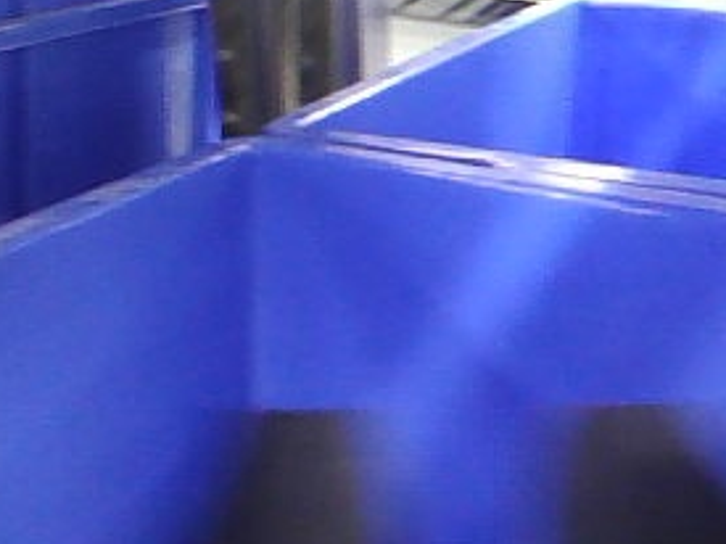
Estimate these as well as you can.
What is the depth value of pixel <436, 513>?
[A] 94 centimetres
[B] 61 centimetres

[B] 61 centimetres

In the actual world, pixel <436, 513> is how far from pixel <418, 130>?
[A] 21 centimetres
[B] 41 centimetres

[A] 21 centimetres

Looking at this photo, what's the depth of pixel <133, 149>?
[A] 127 centimetres
[B] 40 centimetres
[C] 86 centimetres
[D] 59 centimetres

[C] 86 centimetres

I'd like to know which is nearer the camera: pixel <418, 130> or pixel <96, 376>.
[A] pixel <96, 376>
[B] pixel <418, 130>

[A] pixel <96, 376>

Depth estimate for pixel <19, 170>, please.
[A] 44 centimetres
[B] 140 centimetres
[C] 249 centimetres
[D] 78 centimetres

[D] 78 centimetres

camera distance: pixel <476, 479> less than pixel <333, 476>?
[A] No
[B] Yes

[A] No

Please give distance of pixel <96, 376> from pixel <333, 476>.
[A] 40 centimetres
[B] 84 centimetres
[C] 381 centimetres
[D] 179 centimetres

[A] 40 centimetres

